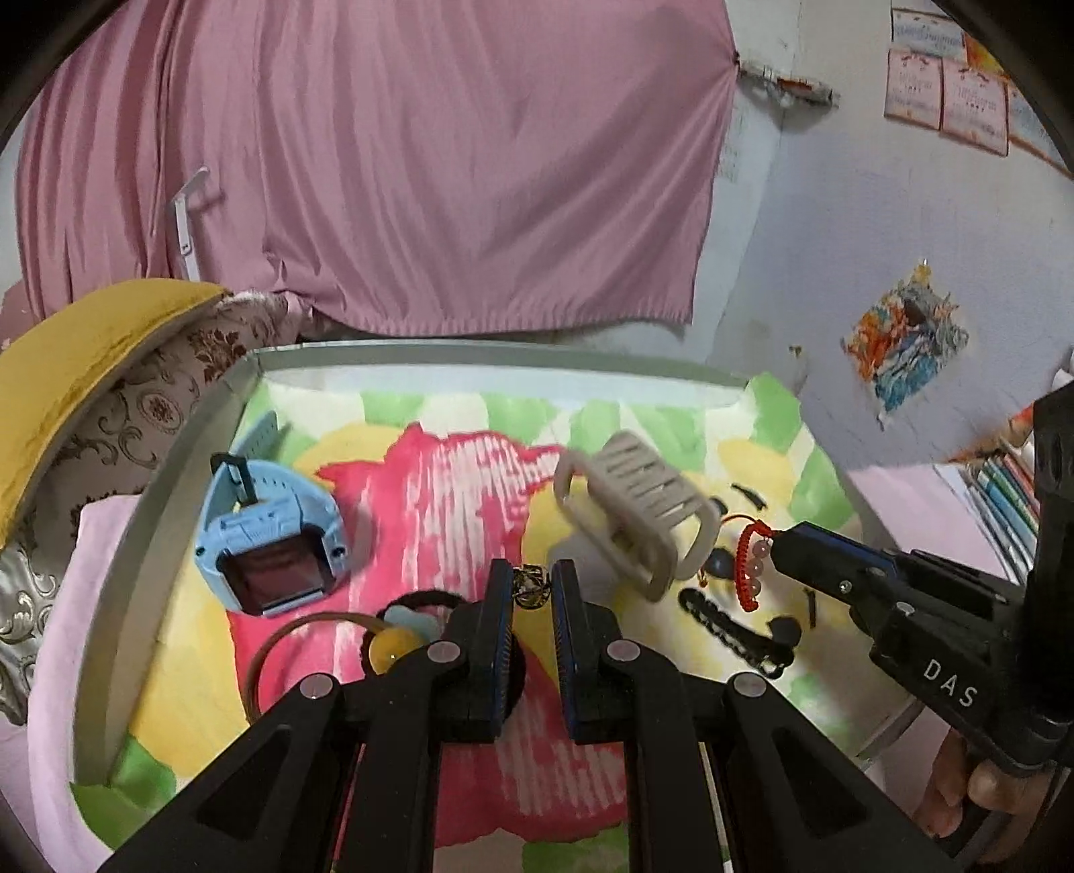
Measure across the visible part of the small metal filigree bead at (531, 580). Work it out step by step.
Real span: about 1.5 cm
Opposite edges: (531, 565), (531, 610)
Span in pixels = 610 - 565 = 45 px
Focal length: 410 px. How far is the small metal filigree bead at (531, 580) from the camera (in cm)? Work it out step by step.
Depth = focal length * real span / span in pixels = 410 * 1.5 / 45 = 13.7 cm
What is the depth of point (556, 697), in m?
0.123
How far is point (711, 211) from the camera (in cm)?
101.9
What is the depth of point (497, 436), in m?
0.220
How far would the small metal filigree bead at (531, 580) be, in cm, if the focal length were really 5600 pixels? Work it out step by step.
Depth = focal length * real span / span in pixels = 5600 * 1.5 / 45 = 186.7 cm
